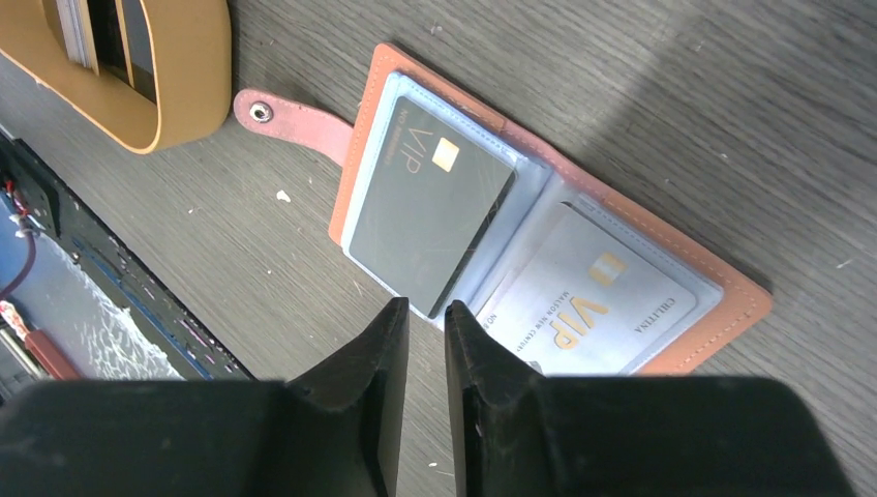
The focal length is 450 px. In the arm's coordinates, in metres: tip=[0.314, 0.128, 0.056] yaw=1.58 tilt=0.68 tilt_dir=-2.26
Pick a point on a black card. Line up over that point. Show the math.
Black card: pixel (429, 217)
Where the gripper would land: (475, 263)
Offset right in the picture ≈ -0.021 m
Offset up in the picture ≈ 0.014 m
Picture right, in the arm's axes = (cos(yaw), sin(yaw)) = (cos(1.58), sin(1.58)) = (-0.009, 1.000)
Picture up, in the arm's axes = (-sin(yaw), cos(yaw)) = (-1.000, -0.009)
Move = offset right × picture right + offset up × picture up = -0.021 × (-0.009, 1.000) + 0.014 × (-1.000, -0.009) = (-0.014, -0.021) m
Target = tip + move = (0.314, 0.128) + (-0.014, -0.021) = (0.300, 0.107) m
Length of the move = √((-0.014)² + (-0.021)²) = 0.025 m
Lined up already (within 0.02 m)? 0.025 ≥ 0.02, so no
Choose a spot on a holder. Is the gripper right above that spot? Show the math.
Holder: pixel (724, 300)
Where the gripper would land: (475, 263)
Offset right in the picture ≈ 0.085 m
Offset up in the picture ≈ 0.008 m (as if seen from straight overhead; perspective puts the point's pixel below the landing spot)
Picture right, in the arm's axes = (cos(yaw), sin(yaw)) = (cos(1.58), sin(1.58)) = (-0.009, 1.000)
Picture up, in the arm's axes = (-sin(yaw), cos(yaw)) = (-1.000, -0.009)
Move = offset right × picture right + offset up × picture up = 0.085 × (-0.009, 1.000) + 0.008 × (-1.000, -0.009) = (-0.009, 0.085) m
Target = tip + move = (0.314, 0.128) + (-0.009, 0.085) = (0.305, 0.213) m
Length of the move = √((-0.009)² + 0.085²) = 0.085 m
Lined up (within 0.02 m)? 0.085 ≥ 0.02, so no
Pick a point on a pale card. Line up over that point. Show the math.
Pale card: pixel (595, 305)
Where the gripper would land: (475, 263)
Offset right in the picture ≈ 0.048 m
Offset up in the picture ≈ -0.004 m
Picture right, in the arm's axes = (cos(yaw), sin(yaw)) = (cos(1.58), sin(1.58)) = (-0.009, 1.000)
Picture up, in the arm's axes = (-sin(yaw), cos(yaw)) = (-1.000, -0.009)
Move = offset right × picture right + offset up × picture up = 0.048 × (-0.009, 1.000) + (-0.004) × (-1.000, -0.009) = (0.004, 0.048) m
Target = tip + move = (0.314, 0.128) + (0.004, 0.048) = (0.318, 0.176) m
Length of the move = √(0.004² + 0.048²) = 0.048 m
Lined up already (within 0.02 m)? 0.048 ≥ 0.02, so no
